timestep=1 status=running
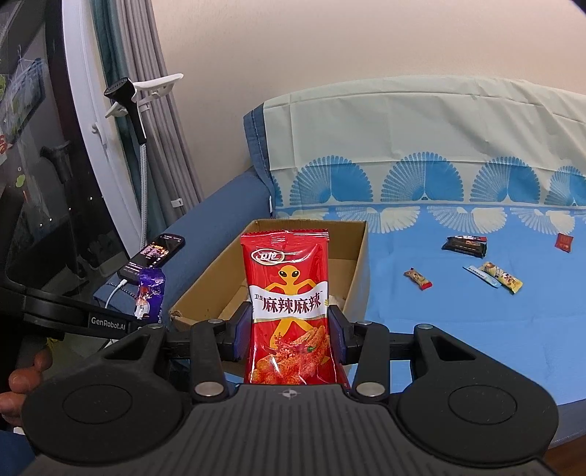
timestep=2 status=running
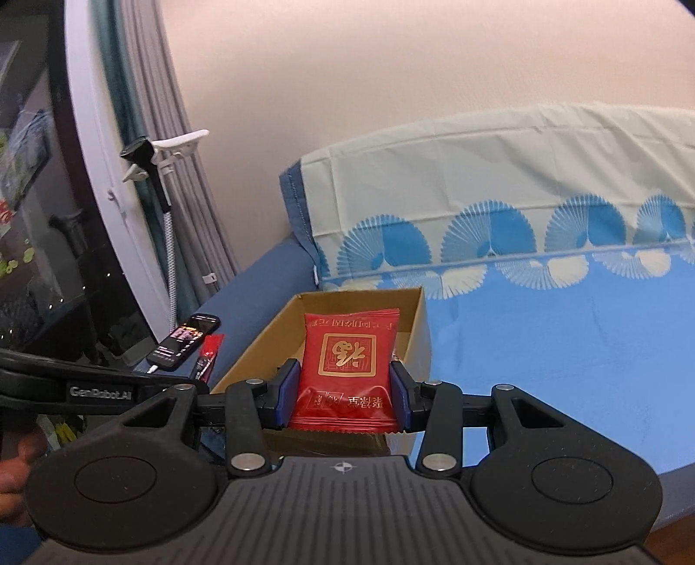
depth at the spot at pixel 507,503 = 41 millimetres
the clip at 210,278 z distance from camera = 1056 millimetres
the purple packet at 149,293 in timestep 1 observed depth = 226 millimetres
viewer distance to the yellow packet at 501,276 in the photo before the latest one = 472 millimetres
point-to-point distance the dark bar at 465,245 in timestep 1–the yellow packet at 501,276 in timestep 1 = 142 millimetres
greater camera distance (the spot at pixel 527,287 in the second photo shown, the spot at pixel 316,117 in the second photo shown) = the spot at pixel 316,117 in the second photo shown
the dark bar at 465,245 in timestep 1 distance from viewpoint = 593 millimetres
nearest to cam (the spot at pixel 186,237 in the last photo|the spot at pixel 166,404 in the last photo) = the spot at pixel 166,404 in the last photo
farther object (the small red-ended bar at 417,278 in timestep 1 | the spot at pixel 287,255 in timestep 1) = the small red-ended bar at 417,278 in timestep 1
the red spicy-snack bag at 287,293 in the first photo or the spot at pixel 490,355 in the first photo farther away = the spot at pixel 490,355 in the first photo
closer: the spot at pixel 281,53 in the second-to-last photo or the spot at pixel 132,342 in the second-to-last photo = the spot at pixel 132,342 in the second-to-last photo
